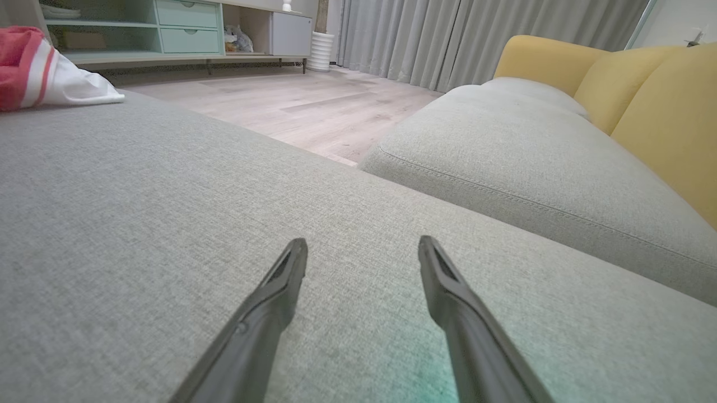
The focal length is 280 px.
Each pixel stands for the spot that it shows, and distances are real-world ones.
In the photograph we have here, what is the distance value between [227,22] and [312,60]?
94.9 centimetres

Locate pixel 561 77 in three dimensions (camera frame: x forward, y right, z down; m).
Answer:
(2.001, 1.509, -1.096)

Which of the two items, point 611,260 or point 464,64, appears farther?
point 464,64

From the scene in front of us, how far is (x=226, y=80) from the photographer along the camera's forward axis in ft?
6.747

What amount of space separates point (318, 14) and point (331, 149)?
95.09 inches

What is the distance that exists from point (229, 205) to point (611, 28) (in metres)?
3.652

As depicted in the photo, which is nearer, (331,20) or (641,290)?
(641,290)

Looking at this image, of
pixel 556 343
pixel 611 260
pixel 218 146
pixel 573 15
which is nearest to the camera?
pixel 556 343

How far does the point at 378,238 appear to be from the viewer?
0.161m

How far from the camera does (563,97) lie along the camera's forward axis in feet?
5.216

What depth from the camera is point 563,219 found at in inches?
13.99

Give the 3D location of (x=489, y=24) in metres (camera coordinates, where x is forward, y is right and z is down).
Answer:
(2.751, 1.329, -2.045)

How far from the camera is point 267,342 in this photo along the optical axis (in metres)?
0.071

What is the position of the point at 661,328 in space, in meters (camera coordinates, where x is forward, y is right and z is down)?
(0.144, 0.168, 0.058)

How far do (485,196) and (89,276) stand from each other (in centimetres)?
39.9

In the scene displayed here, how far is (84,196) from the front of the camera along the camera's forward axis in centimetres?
14.8

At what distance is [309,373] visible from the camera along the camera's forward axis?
9.1 cm

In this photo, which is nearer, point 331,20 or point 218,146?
point 218,146

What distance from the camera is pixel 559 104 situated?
4.117 ft

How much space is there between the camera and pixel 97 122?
0.241 metres

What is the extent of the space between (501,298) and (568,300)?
4.4 cm

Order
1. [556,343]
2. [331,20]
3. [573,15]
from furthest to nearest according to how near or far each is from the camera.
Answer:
[331,20], [573,15], [556,343]

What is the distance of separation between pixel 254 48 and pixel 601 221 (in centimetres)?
279.9
